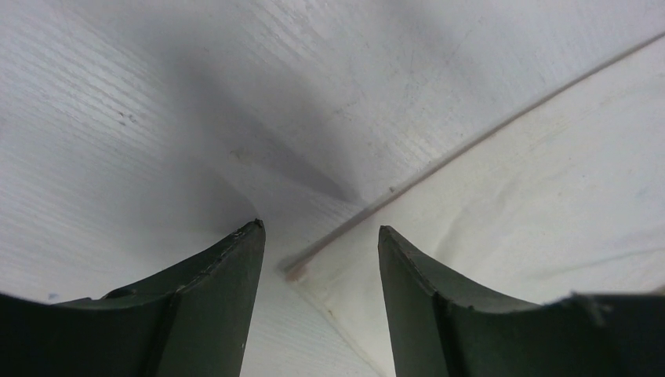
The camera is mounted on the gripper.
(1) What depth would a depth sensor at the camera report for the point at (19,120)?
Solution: Maybe 0.108 m.
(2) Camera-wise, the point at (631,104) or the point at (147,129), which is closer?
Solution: The closer one is the point at (147,129).
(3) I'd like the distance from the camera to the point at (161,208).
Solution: Roughly 0.135 m.
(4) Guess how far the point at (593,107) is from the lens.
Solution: 0.174 m or so.
